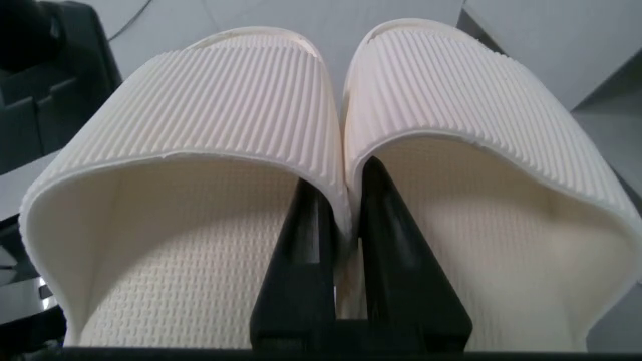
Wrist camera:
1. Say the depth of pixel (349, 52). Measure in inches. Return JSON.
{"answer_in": 27.7}
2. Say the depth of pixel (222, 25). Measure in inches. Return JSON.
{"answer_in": 32.0}
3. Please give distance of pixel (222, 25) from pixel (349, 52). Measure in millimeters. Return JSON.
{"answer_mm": 343}
